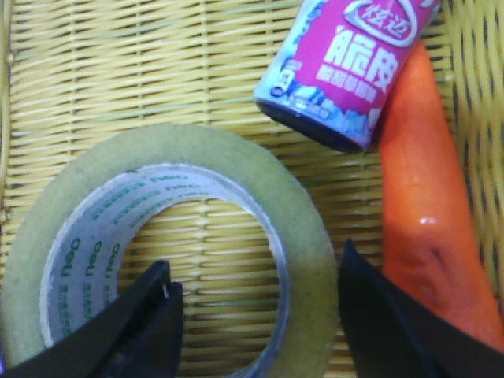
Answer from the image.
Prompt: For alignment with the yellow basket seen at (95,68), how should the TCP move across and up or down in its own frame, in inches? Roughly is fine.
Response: 3 in left, 2 in up

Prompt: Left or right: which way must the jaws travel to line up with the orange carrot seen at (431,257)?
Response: right

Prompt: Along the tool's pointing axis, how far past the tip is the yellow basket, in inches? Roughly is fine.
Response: 4 in

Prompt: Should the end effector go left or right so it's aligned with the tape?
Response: left

